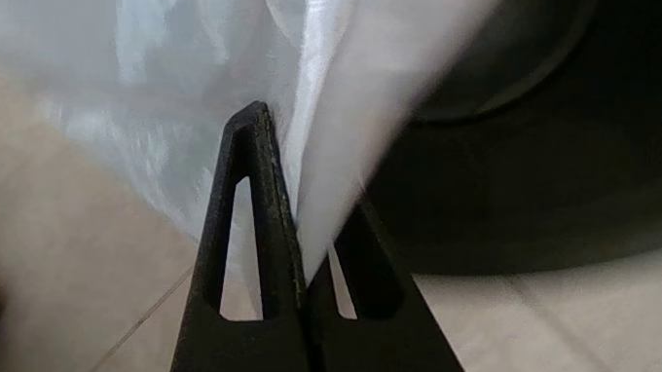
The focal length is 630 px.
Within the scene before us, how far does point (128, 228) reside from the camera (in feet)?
1.471

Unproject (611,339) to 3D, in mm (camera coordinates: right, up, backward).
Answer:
(165, -91, -409)

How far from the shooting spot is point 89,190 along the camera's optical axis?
0.450 metres

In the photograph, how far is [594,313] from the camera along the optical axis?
408 millimetres

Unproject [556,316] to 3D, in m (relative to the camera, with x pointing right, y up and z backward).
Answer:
(0.134, -0.079, -0.412)

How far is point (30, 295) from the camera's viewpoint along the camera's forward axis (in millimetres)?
469

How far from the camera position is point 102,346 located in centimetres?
46.7

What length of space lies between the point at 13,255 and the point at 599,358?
16.47 inches

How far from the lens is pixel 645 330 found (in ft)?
1.330

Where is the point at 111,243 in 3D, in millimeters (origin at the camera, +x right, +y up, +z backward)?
(-166, -44, -452)

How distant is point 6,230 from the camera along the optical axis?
1.522 ft

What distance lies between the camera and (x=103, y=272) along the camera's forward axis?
17.97 inches

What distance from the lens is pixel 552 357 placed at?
417mm

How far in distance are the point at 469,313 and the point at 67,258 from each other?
29.3cm
